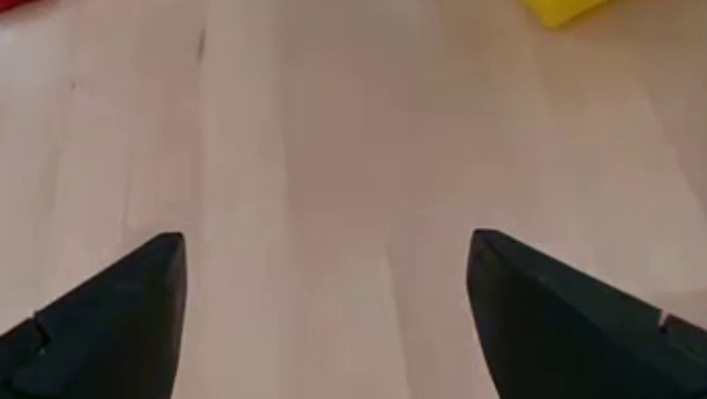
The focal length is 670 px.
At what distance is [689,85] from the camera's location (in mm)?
346

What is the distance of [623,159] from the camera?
33.3cm

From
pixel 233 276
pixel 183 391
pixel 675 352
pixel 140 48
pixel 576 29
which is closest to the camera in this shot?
pixel 675 352

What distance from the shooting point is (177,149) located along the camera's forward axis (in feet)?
1.239

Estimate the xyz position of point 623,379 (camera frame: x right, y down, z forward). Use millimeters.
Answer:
(27, 18, 73)

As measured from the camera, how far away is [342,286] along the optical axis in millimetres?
323

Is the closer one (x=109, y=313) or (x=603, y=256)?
(x=109, y=313)

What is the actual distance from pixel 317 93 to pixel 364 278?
0.382 feet

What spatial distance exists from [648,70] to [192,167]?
0.246 m

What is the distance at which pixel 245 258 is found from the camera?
1.108ft

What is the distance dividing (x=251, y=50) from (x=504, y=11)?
151 mm

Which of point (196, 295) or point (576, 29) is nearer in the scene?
point (196, 295)

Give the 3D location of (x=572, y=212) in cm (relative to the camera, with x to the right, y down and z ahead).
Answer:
(10.0, 0.5, 32.4)

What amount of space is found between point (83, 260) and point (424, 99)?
0.205m

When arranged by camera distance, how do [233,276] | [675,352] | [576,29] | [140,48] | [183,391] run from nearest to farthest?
[675,352]
[183,391]
[233,276]
[576,29]
[140,48]

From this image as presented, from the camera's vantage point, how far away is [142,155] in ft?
1.245

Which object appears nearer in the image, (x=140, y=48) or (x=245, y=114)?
(x=245, y=114)

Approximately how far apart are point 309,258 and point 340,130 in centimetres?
7.6

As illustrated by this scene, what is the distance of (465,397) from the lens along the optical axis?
0.959 feet

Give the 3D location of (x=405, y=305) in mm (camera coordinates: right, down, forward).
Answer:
(23, 48, 315)

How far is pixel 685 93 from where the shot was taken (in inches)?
13.56

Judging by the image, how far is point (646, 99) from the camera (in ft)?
1.137
